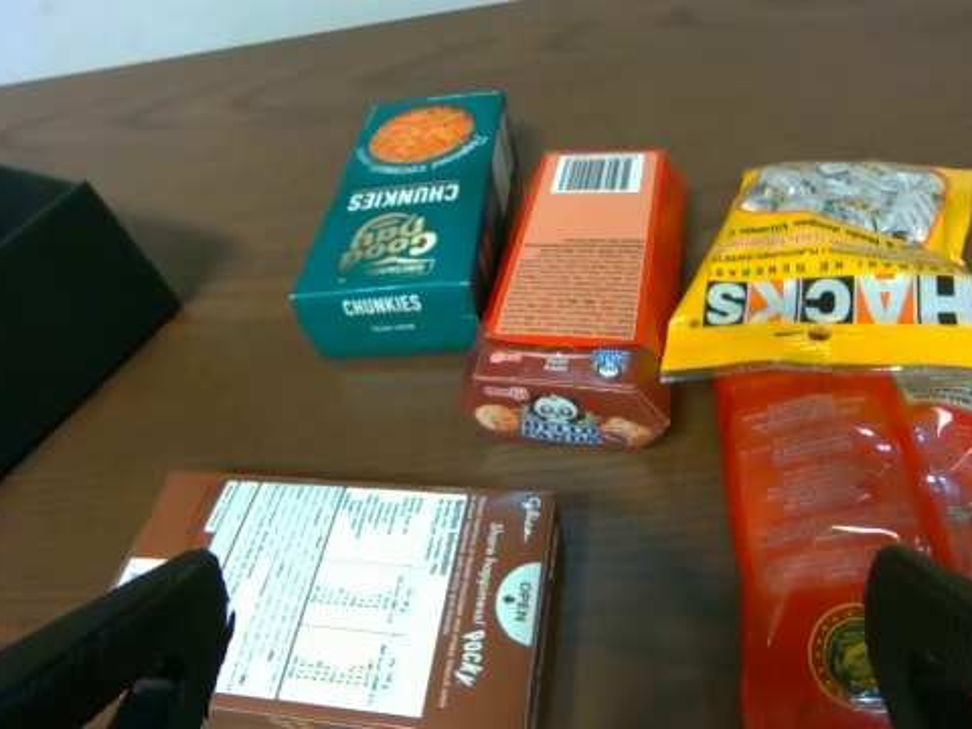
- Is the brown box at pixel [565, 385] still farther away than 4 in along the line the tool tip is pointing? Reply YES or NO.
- YES
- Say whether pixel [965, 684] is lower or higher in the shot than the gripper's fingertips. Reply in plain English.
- Pixel [965, 684] is lower in the shot.
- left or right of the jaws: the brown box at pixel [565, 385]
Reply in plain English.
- Compared with the jaws, the brown box at pixel [565, 385] is off to the right.
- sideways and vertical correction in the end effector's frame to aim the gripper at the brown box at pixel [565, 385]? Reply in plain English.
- Aligning the claw with the brown box at pixel [565, 385] in the gripper's frame takes 0.4 in right and 1.3 in down.
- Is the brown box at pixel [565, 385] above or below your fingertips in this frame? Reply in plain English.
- In the frame, the brown box at pixel [565, 385] is above the fingertips.
